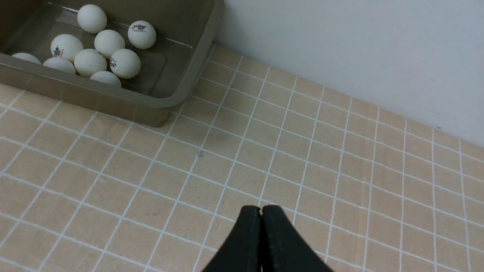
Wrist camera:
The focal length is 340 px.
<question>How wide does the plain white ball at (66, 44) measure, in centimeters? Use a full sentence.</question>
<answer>The plain white ball at (66, 44) is approximately 3.8cm in width.</answer>
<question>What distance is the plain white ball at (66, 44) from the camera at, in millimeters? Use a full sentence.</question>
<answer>Looking through the camera, the plain white ball at (66, 44) is about 447mm away.</answer>
